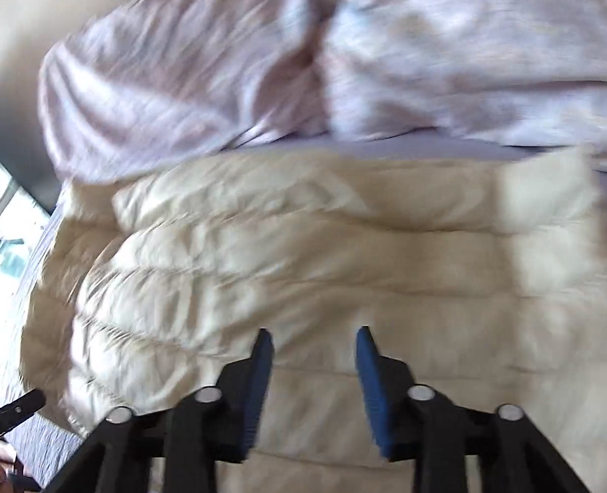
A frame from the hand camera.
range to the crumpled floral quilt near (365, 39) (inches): 8
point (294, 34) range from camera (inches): 9
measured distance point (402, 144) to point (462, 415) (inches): 9
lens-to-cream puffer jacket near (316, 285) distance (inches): 7
